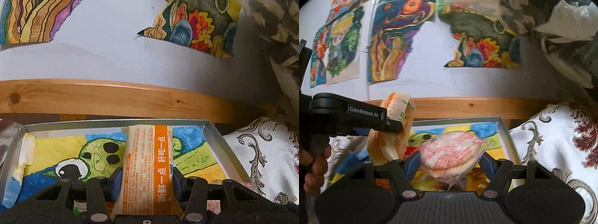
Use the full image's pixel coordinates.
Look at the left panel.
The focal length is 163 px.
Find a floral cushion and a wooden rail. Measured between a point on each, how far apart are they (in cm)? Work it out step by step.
Floral cushion: at (275, 155), depth ≈ 22.3 cm
Wooden rail: at (101, 97), depth ≈ 24.5 cm
Difference across the image ≈ 31.8 cm
Depth difference = 24.5 - 22.3 = 2.2 cm
Straight-line distance = sqrt(difference across the image^2 + depth difference^2) = sqrt(31.8^2 + 2.2^2) = 31.9 cm
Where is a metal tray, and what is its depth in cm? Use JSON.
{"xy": [221, 142], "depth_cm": 27.4}
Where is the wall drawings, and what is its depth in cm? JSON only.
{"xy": [36, 12], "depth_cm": 18.7}
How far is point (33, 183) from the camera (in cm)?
18.2
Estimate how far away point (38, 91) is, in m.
0.21
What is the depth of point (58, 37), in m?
0.23
